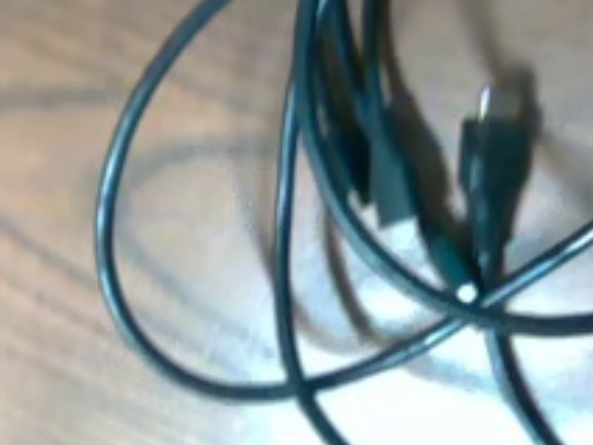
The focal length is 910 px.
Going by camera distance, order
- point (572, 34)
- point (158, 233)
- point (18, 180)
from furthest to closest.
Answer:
1. point (18, 180)
2. point (158, 233)
3. point (572, 34)

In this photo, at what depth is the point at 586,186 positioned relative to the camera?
0.910ft

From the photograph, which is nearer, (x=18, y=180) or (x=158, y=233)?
(x=158, y=233)

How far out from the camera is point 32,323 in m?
0.373

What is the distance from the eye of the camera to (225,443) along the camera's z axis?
338 millimetres

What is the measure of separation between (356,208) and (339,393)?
0.208 feet

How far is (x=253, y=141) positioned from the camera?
0.327m

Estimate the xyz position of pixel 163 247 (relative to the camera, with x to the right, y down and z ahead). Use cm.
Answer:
(-4.9, 0.8, 34.5)

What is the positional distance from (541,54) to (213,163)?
124 mm

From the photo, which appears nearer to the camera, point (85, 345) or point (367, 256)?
point (367, 256)

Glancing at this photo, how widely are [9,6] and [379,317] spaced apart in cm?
19.9

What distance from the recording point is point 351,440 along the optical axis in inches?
12.47

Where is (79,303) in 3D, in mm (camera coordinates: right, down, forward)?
(-83, 30, 362)

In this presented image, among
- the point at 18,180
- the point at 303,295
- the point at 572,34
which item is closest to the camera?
the point at 572,34

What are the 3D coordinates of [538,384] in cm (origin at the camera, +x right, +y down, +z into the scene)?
(7.6, 5.0, 28.8)

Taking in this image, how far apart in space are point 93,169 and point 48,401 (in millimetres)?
92

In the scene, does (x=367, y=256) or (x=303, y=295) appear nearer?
(x=367, y=256)

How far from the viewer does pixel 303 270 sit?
12.62 inches

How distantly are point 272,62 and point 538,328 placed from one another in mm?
130

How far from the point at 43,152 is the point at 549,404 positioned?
8.43 inches

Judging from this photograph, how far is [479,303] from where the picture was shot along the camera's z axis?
27.9 cm

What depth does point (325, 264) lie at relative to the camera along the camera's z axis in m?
0.317

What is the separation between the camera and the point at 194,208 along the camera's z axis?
33.9cm
